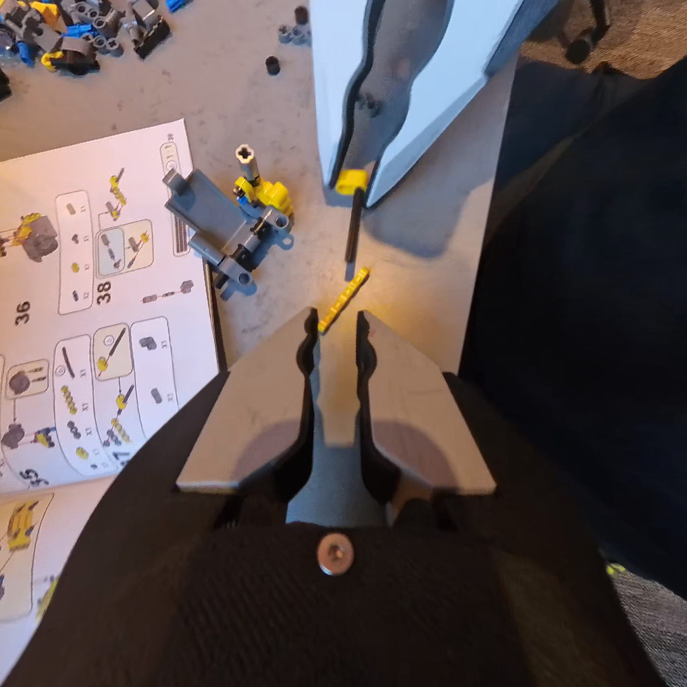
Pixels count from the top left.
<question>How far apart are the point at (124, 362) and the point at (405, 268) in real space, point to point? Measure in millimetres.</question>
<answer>145 millimetres</answer>
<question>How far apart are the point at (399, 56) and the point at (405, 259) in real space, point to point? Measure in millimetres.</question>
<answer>116 millimetres</answer>
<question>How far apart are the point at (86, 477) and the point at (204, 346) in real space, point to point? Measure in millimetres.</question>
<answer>88 millimetres</answer>
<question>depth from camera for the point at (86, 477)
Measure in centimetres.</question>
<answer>15 centimetres</answer>
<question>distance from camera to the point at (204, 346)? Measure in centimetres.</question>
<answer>14 centimetres</answer>
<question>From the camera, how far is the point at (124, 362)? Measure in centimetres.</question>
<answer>14 centimetres</answer>
